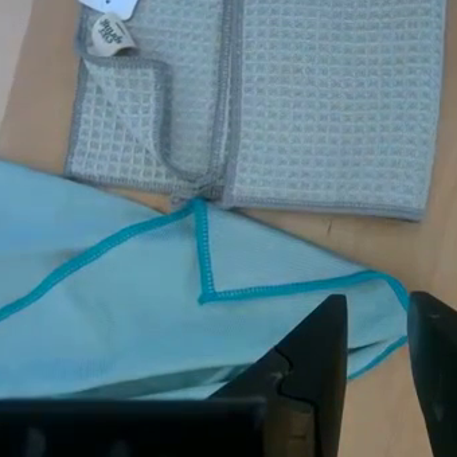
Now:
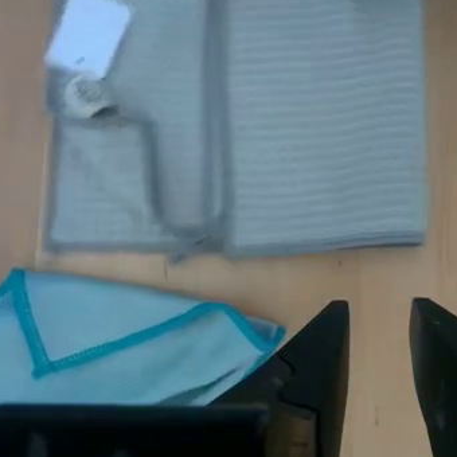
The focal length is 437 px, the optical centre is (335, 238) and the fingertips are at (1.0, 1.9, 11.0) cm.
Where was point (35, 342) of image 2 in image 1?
[206, 269]
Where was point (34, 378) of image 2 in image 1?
[198, 303]
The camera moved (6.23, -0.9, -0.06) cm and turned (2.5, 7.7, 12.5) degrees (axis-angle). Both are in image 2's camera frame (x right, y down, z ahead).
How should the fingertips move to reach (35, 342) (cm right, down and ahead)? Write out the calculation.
Same point in image 1: (206, 269)
Lens distortion: small
With the camera's turn undone = (206, 269) rotated by (-2.5, -7.7, -12.5) degrees = (151, 326)
Shift in x = 151 - 35 = 116 px
Pixels from centre = 151 - 335 = -184 px
Depth = (focal length * move right - pixels from centre * move ahead) / shift = (437 * 6.23 - (-184) * (-0.06)) / 116 = (2722.51 - 11.04) / 116 = 2711.47 / 116 = 23.4 cm
Right of the camera ≈ -16.3 cm
Down from the camera ≈ 5.6 cm
From the fingertips = (right, down, depth) - fingertips = (-16.3, 5.6, 23.4) - (1.0, 1.9, 11.0) = (-17.3, 3.7, 12.4) cm
Between the fingers? no
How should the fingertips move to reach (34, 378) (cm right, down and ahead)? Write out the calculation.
Same point in image 1: (198, 303)
Lens distortion: small
With the camera's turn undone = (198, 303) rotated by (-2.5, -7.7, -12.5) degrees = (150, 363)
Shift in x = 150 - 34 = 116 px
Pixels from centre = 150 - 335 = -185 px
Depth = (focal length * move right - pixels from centre * move ahead) / shift = (437 * 6.23 - (-185) * (-0.06)) / 116 = (2722.51 - 11.1) / 116 = 2711.41 / 116 = 23.4 cm
Right of the camera ≈ -16.4 cm
Down from the camera ≈ 7.6 cm
From the fingertips = (right, down, depth) - fingertips = (-16.4, 7.6, 23.4) - (1.0, 1.9, 11.0) = (-17.4, 5.7, 12.4) cm
Between the fingers? no
